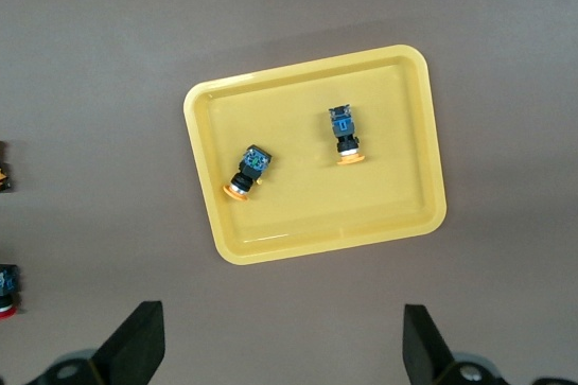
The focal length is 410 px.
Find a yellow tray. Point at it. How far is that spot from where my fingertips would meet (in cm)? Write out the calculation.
Where the fingertips would meet: pixel (288, 314), depth ≈ 16.4 cm
Yellow tray: pixel (314, 205), depth ≈ 60.5 cm
Forward = object depth - fingertip depth = 60.5 - 16.4 = 44.1 cm
Right of the fingertips ≈ 0.9 cm
Down from the fingertips ≈ -0.1 cm
Straight-line distance = sqrt(forward^2 + right^2 + down^2) = sqrt(44.1^2 + 0.9^2 + (-0.1)^2) = 44.1 cm
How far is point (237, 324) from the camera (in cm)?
64.0
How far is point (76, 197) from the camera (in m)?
0.61
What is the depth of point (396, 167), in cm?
59.3
